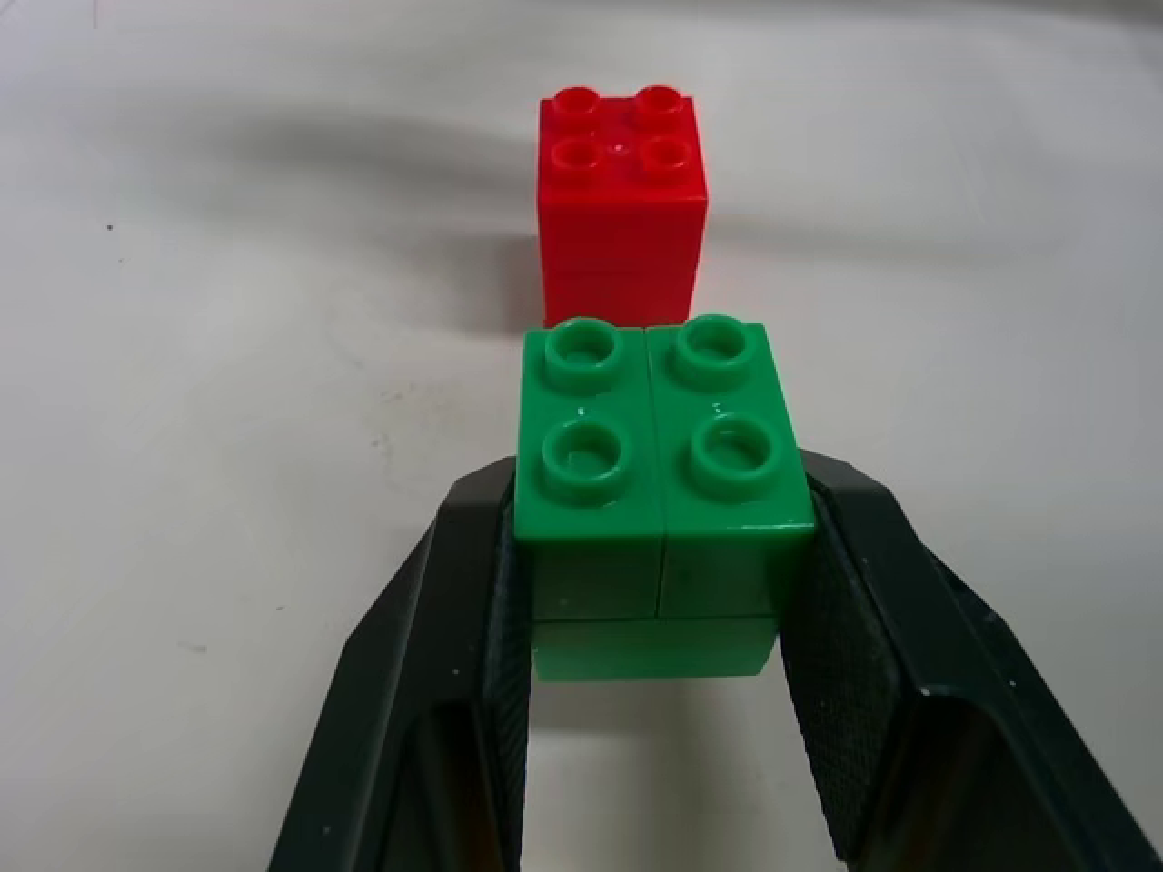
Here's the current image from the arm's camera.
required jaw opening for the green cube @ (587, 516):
16 millimeters
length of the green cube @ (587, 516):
38 millimeters
